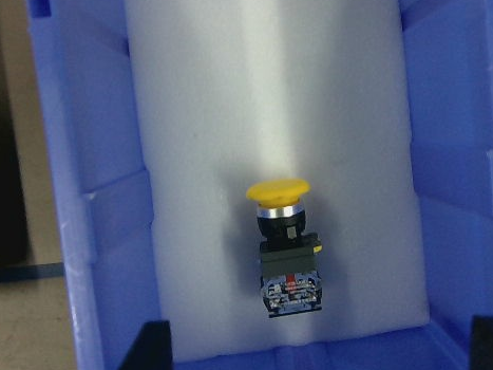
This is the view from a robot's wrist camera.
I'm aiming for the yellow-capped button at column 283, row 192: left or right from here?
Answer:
left
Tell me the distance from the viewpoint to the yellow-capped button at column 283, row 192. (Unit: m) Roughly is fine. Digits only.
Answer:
0.28
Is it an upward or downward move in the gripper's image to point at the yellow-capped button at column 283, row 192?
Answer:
up
